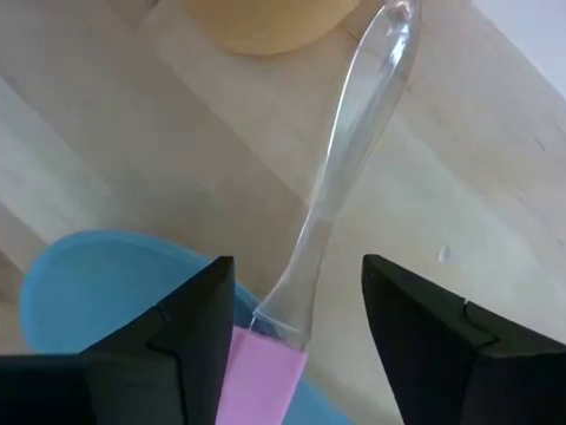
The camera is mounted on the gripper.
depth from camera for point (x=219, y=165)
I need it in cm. Point (x=219, y=165) is at a depth of 13.4 centimeters.
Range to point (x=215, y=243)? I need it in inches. The distance between the lens and point (x=215, y=243) is 5.3 inches.
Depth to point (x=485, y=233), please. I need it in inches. Point (x=485, y=233) appears at a camera distance of 5.4 inches.
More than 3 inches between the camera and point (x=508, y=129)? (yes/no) Yes.
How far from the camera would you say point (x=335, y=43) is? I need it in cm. The distance between the lens and point (x=335, y=43) is 13.2 centimeters.
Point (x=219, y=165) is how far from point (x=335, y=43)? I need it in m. The distance from point (x=335, y=43) to point (x=219, y=165) is 0.058 meters.
